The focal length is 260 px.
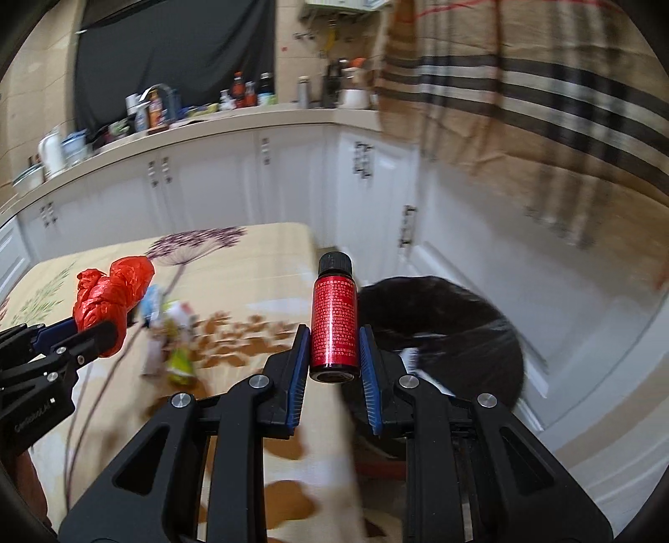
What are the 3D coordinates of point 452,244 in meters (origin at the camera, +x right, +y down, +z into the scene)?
(0.243, -0.052, 0.501)

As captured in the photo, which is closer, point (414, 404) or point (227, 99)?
point (414, 404)

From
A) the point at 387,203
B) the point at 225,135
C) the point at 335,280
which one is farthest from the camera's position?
the point at 225,135

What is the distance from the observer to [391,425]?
6.4 cm

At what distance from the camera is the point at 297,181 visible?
1.100 meters

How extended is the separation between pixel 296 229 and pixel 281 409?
1.074ft

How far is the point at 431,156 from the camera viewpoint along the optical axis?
417 millimetres

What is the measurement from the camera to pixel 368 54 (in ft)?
3.703

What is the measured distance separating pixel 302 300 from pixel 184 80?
167.9 centimetres

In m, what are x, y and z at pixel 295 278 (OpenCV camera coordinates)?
(-0.045, 0.010, 0.282)

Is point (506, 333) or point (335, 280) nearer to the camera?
point (335, 280)

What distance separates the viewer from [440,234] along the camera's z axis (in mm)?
534

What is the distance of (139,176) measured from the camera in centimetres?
82.5

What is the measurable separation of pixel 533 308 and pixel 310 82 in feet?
5.213

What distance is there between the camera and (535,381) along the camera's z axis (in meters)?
0.309

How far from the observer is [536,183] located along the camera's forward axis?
9.23 inches

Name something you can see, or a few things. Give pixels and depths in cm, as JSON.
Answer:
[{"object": "black-lined trash bin", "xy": [452, 317], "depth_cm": 39.8}, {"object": "small red bottle", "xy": [333, 326], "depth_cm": 11.4}]

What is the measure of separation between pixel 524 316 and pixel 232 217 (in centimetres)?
114.1
